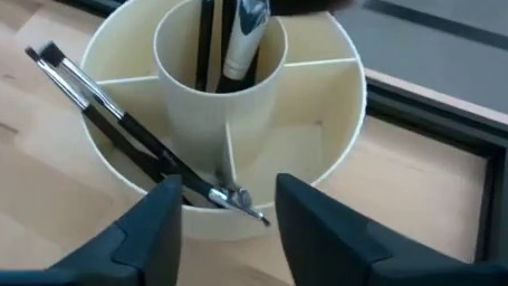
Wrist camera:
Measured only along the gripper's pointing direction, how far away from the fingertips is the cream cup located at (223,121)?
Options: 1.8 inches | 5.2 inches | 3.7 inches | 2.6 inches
2.6 inches
